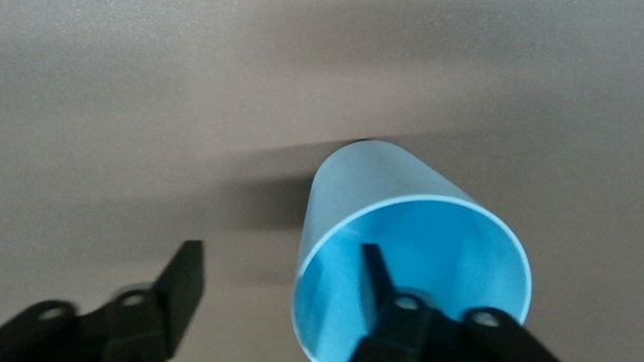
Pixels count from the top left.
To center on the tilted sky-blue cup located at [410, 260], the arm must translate right.
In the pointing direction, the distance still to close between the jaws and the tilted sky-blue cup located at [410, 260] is 2.7 cm.
